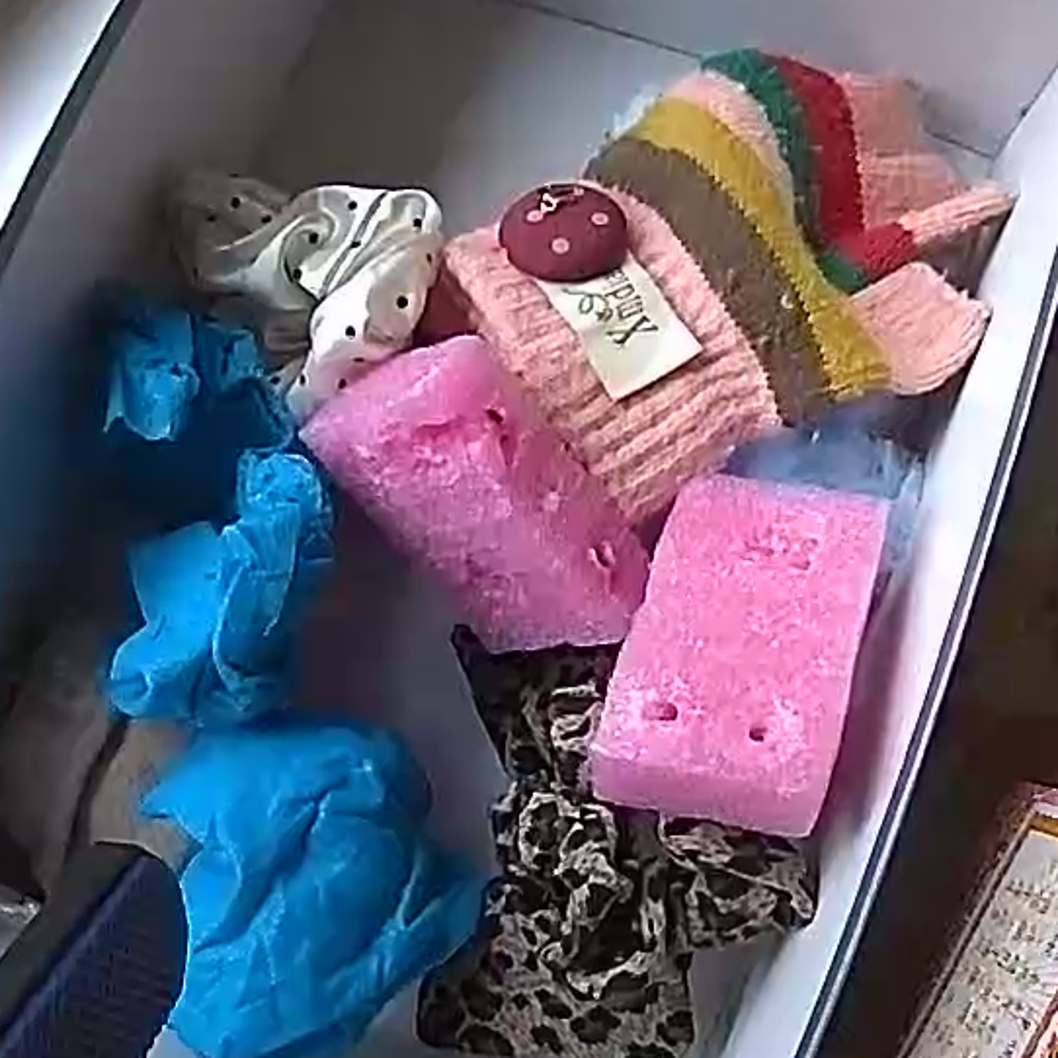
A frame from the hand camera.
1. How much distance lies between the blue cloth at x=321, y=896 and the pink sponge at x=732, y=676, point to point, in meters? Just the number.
0.091
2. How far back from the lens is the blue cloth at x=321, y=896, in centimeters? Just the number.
21.9
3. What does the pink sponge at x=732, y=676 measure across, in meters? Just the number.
0.042
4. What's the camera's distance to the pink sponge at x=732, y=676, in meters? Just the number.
0.217
